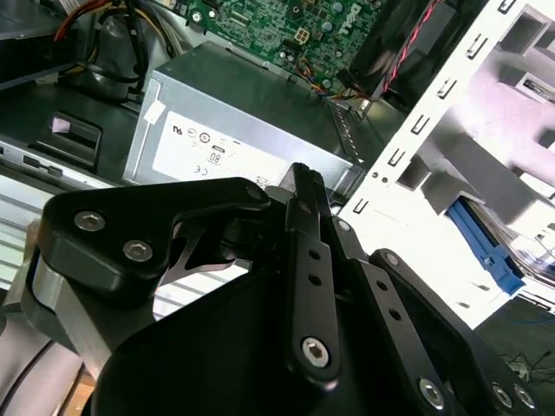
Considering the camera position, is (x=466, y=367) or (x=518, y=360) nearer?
(x=466, y=367)

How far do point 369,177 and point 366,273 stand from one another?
11.9cm

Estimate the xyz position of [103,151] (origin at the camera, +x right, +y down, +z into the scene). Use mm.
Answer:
(-136, -43, 267)

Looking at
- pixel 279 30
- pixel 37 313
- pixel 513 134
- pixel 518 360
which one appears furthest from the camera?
pixel 518 360

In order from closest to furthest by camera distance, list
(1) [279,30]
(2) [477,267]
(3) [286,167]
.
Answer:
(3) [286,167] < (1) [279,30] < (2) [477,267]

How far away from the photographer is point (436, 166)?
0.38 metres

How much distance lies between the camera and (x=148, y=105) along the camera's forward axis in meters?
0.20

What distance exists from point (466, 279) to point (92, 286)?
1.682 feet

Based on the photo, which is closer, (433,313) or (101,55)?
(433,313)

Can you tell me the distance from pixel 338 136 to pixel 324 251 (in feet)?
0.56

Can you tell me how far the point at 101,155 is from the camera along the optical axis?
0.827ft

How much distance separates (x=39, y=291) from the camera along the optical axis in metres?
0.08

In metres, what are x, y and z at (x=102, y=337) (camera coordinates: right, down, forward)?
(-0.033, 0.025, 0.065)

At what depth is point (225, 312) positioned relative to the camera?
0.07 metres

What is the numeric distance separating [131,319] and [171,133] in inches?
6.24

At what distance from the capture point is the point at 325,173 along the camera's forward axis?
0.724 ft

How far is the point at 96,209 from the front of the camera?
0.08 metres

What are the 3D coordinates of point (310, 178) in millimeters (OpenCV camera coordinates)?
(15, -12, 153)

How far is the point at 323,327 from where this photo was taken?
70 mm

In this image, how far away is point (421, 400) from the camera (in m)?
0.06

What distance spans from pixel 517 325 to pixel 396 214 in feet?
5.67

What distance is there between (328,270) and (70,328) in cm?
6.1

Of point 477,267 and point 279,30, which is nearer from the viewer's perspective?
point 279,30
